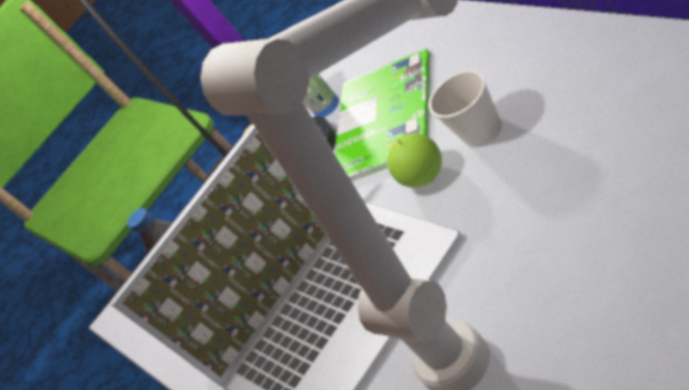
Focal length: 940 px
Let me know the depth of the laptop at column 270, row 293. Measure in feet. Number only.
4.1

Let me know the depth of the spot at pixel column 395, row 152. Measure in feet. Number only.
4.1

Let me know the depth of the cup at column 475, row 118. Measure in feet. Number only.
4.0

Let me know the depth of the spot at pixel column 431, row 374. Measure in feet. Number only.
3.3

